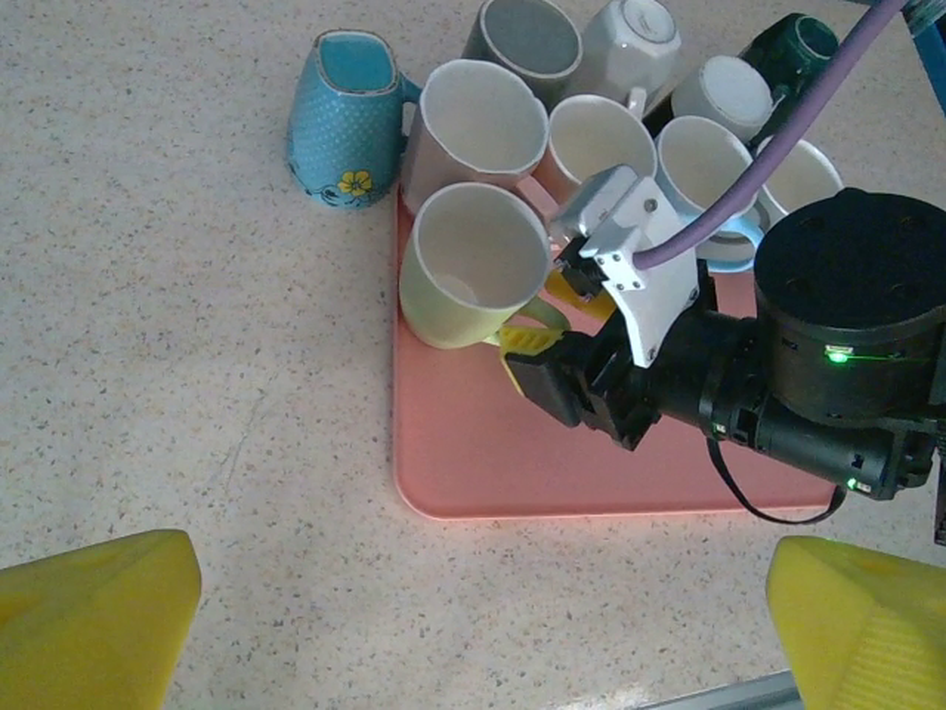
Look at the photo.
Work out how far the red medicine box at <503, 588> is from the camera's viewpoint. not found
